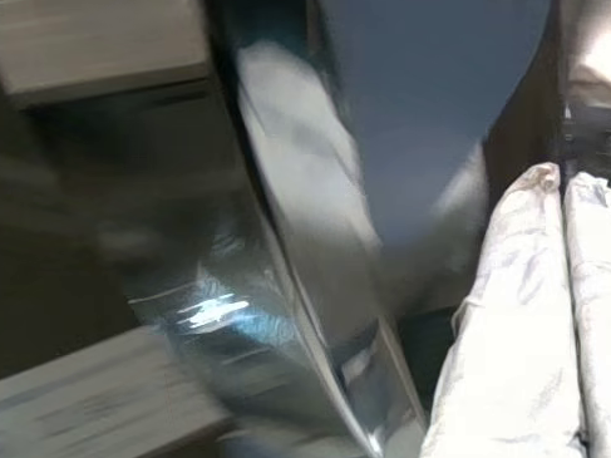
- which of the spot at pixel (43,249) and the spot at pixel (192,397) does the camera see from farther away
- the spot at pixel (192,397)
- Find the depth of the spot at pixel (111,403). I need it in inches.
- 19.6 inches
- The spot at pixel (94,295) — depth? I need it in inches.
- 18.1 inches
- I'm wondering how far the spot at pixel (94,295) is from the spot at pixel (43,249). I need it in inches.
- 1.4 inches
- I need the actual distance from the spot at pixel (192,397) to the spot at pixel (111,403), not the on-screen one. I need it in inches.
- 1.9 inches
